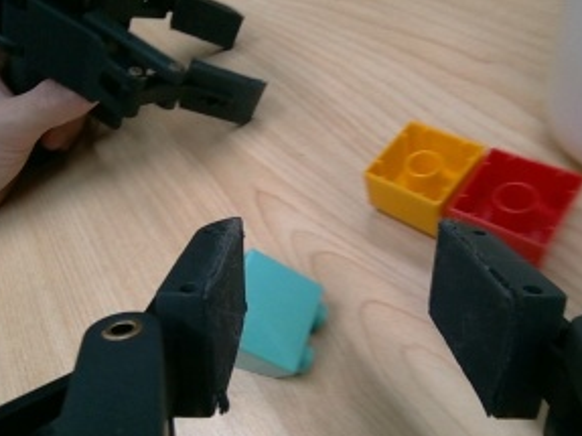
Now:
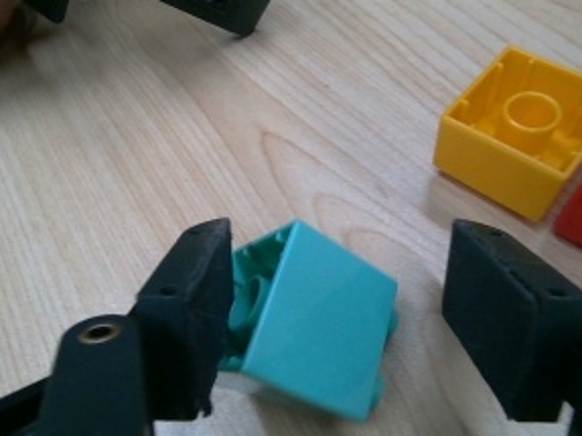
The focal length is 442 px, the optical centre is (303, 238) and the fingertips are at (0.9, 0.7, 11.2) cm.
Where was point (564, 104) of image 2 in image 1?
[445, 156]
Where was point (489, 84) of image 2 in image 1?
[397, 147]
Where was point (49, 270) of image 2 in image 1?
[115, 296]
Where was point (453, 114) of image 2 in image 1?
[371, 170]
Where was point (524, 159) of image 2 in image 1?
[413, 195]
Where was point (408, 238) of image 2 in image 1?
[355, 255]
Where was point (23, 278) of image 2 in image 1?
[98, 303]
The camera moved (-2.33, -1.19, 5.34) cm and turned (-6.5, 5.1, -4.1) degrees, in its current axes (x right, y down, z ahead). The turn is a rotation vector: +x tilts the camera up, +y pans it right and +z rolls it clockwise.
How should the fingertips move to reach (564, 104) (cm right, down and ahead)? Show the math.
Match in image 1: (445, 156)
Lens distortion: small
Without the rotation = (445, 156) rotated by (6.5, -5.1, 4.1) degrees = (413, 115)
Parallax in x = 413 - 564 = -151 px
Pixels from centre = 413 - 303 = 110 px
Depth = (focal length * move right - pixels from centre * move ahead) / parallax = (442 * (-2.33) - 110 * 5.34) / (-151) = (-1029.86 - 587.4) / (-151) = -1617.26 / (-151) = 10.7 cm
Right of the camera = (x - centre x) * depth / focal length = (564 - 303) * 10.7 / 442 = 6.3 cm
Down from the camera = (y - centre y) * depth / focal length = (104 - 238) * 10.7 / 442 = -3.2 cm
From the fingertips = (right, down, depth) - fingertips = (6.3, -3.2, 10.7) - (0.9, 0.7, 11.2) = (5.4, -3.9, -0.5) cm
Between the fingers? no
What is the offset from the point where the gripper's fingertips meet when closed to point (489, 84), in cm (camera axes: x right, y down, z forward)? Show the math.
Match in image 1: (397, 147)
Lens distortion: small
Without the rotation = (397, 147) rotated by (6.5, -5.1, 4.1) degrees = (367, 101)
Parallax in x = 367 - 489 = -122 px
Pixels from centre = 367 - 303 = 64 px
Depth = (focal length * move right - pixels from centre * move ahead) / parallax = (442 * (-2.33) - 64 * 5.34) / (-122) = (-1029.86 - 341.76) / (-122) = -1371.62 / (-122) = 11.2 cm
Right of the camera = (x - centre x) * depth / focal length = (489 - 303) * 11.2 / 442 = 4.7 cm
Down from the camera = (y - centre y) * depth / focal length = (84 - 238) * 11.2 / 442 = -3.9 cm
From the fingertips = (right, down, depth) - fingertips = (4.7, -3.9, 11.2) - (0.9, 0.7, 11.2) = (3.8, -4.6, 0.0) cm
Between the fingers? no
